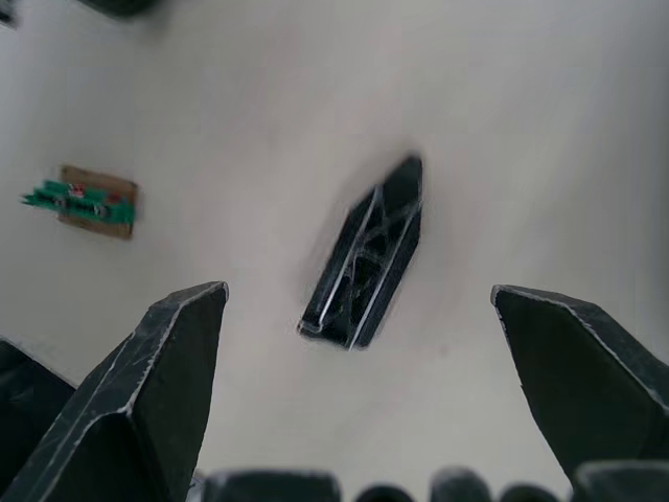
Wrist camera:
(1) Pick the nearer of the surface at (53, 226) and the surface at (629, 359).
Solution: The surface at (629, 359).
(2) In this photo, does the surface at (254, 252) lie less than 0.4 meters from the point the shot was taken from?
Solution: Yes.
(3) Can you tell if the surface at (593, 385) is closer to the camera than the surface at (140, 235)?
Solution: Yes.
(4) Find the depth of the surface at (517, 335). (Unit: m)
Solution: 0.093 meters.
(5) What depth does the camera see the surface at (145, 355) at? (Unit: m)
Solution: 0.064 meters.
(6) Kindly provide the distance between the surface at (629, 359) and the surface at (593, 385). (Unit: m)
Solution: 0.008 meters.
